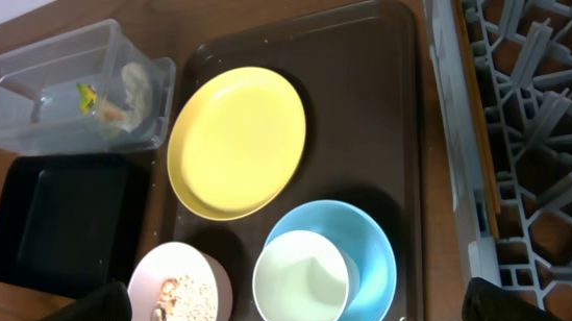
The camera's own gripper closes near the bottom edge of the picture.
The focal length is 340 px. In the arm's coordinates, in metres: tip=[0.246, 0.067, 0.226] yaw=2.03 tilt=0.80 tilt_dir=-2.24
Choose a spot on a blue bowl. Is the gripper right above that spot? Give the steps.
Blue bowl: pixel (330, 218)
Spot straight below the gripper: (389, 293)
Error right in the image ≈ -0.051 m
Error up in the image ≈ 0.066 m
Image right, in the arm's axes = (cos(yaw), sin(yaw)) = (cos(2.03), sin(2.03)) = (-0.443, 0.896)
Image up, in the arm's axes = (-sin(yaw), cos(yaw)) = (-0.896, -0.443)
Move = error right · image right + error up · image up = -0.051 · (-0.443, 0.896) + 0.066 · (-0.896, -0.443) = (-0.037, -0.075) m
New position = tip + move = (0.246, 0.067) + (-0.037, -0.075) = (0.209, -0.008) m
Length of the move = √((-0.037)² + (-0.075)²) = 0.084 m
Lined up (within 0.02 m)? 0.084 ≥ 0.02, so no
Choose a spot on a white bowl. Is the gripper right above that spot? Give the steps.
White bowl: pixel (173, 261)
Spot straight below the gripper: (389, 293)
Error right in the image ≈ -0.232 m
Error up in the image ≈ 0.030 m
Image right, in the arm's axes = (cos(yaw), sin(yaw)) = (cos(2.03), sin(2.03)) = (-0.443, 0.896)
Image up, in the arm's axes = (-sin(yaw), cos(yaw)) = (-0.896, -0.443)
Move = error right · image right + error up · image up = -0.232 · (-0.443, 0.896) + 0.030 · (-0.896, -0.443) = (0.076, -0.221) m
New position = tip + move = (0.246, 0.067) + (0.076, -0.221) = (0.322, -0.154) m
Length of the move = √(0.076² + (-0.221)²) = 0.234 m
Lined up (within 0.02 m)? 0.234 ≥ 0.02, so no
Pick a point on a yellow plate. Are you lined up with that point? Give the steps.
Yellow plate: pixel (235, 145)
Spot straight below the gripper: (389, 293)
Error right in the image ≈ -0.171 m
Error up in the image ≈ 0.166 m
Image right, in the arm's axes = (cos(yaw), sin(yaw)) = (cos(2.03), sin(2.03)) = (-0.443, 0.896)
Image up, in the arm's axes = (-sin(yaw), cos(yaw)) = (-0.896, -0.443)
Move = error right · image right + error up · image up = -0.171 · (-0.443, 0.896) + 0.166 · (-0.896, -0.443) = (-0.073, -0.227) m
New position = tip + move = (0.246, 0.067) + (-0.073, -0.227) = (0.173, -0.160) m
Length of the move = √((-0.073)² + (-0.227)²) = 0.238 m
Lined up (within 0.02 m)? 0.238 ≥ 0.02, so no
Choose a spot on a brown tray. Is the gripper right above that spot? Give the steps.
Brown tray: pixel (340, 50)
Spot straight below the gripper: (389, 293)
Error right in the image ≈ -0.039 m
Error up in the image ≈ 0.259 m
Image right, in the arm's axes = (cos(yaw), sin(yaw)) = (cos(2.03), sin(2.03)) = (-0.443, 0.896)
Image up, in the arm's axes = (-sin(yaw), cos(yaw)) = (-0.896, -0.443)
Move = error right · image right + error up · image up = -0.039 · (-0.443, 0.896) + 0.259 · (-0.896, -0.443) = (-0.215, -0.150) m
New position = tip + move = (0.246, 0.067) + (-0.215, -0.150) = (0.031, -0.083) m
Length of the move = √((-0.215)² + (-0.150)²) = 0.262 m
Lined up (within 0.02 m)? 0.262 ≥ 0.02, so no
